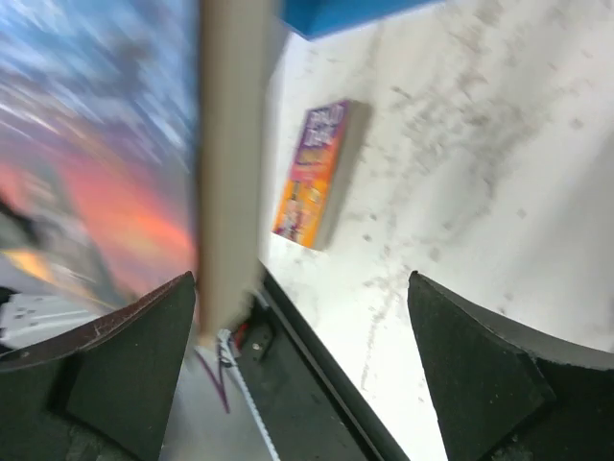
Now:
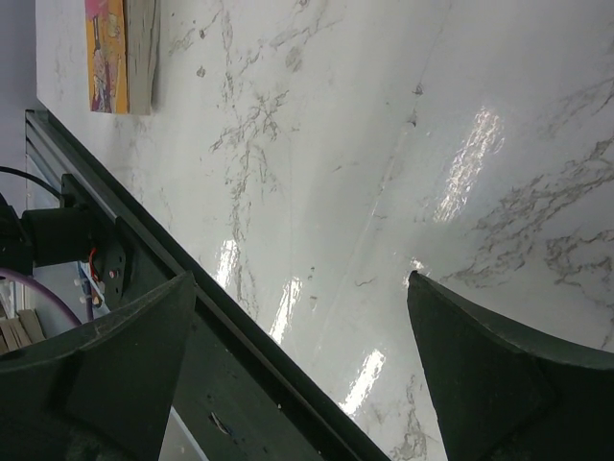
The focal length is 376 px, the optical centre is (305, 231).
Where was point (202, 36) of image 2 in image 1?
[373, 218]
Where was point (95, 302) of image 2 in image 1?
[225, 362]
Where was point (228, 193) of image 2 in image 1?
[370, 316]
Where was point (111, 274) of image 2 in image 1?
[256, 346]
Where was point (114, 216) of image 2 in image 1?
[265, 304]
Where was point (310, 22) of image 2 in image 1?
[448, 238]
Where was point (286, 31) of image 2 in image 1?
[432, 237]
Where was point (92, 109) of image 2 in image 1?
[273, 231]
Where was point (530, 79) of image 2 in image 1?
[568, 310]
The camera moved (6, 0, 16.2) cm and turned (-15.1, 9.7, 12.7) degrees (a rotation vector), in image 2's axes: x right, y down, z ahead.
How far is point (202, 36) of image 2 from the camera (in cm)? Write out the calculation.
Same point in image 1: (373, 218)
Lens distortion: small
Corrected for the turn = (373, 218) rotated by (15.1, -9.7, -12.7) degrees = (295, 109)
Shift in x = 295 − 202 = 93 px
Pixels from centre = 295 − 305 = -10 px
Depth = (focal length × move right − pixels from centre × move ahead) / shift = (376 × 6 − (-10) × 16.2) / 93 = (2256 − (-162)) / 93 = 2418 / 93 = 26.0 cm
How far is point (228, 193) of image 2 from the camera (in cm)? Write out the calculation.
Same point in image 1: (370, 316)
Lens distortion: small
Corrected for the turn = (370, 316) rotated by (15.1, -9.7, -12.7) degrees = (311, 207)
Shift in x = 311 − 228 = 83 px
Pixels from centre = 311 − 305 = 6 px
Depth = (focal length × move right − pixels from centre × move ahead) / shift = (376 × 6 − 6 × 16.2) / 83 = (2256 − 97.2) / 83 = 2158.8 / 83 = 26.0 cm
